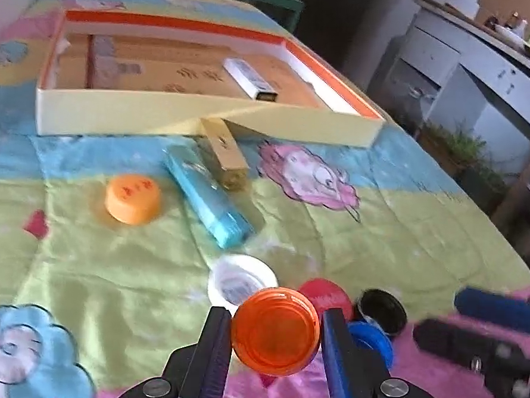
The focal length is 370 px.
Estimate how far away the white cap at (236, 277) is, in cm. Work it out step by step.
Physical span ≈ 3.1 cm
Edge pixels: (208, 294), (263, 263)
Span in the image = √((263 − 208)² + (294 − 263)²) = 63 px
Distance from the camera = focal length × physical span ÷ span in the image = 370 × 3.1 ÷ 63 = 18.2 cm
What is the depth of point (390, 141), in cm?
39.5
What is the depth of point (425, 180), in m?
0.353
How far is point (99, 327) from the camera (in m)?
0.134
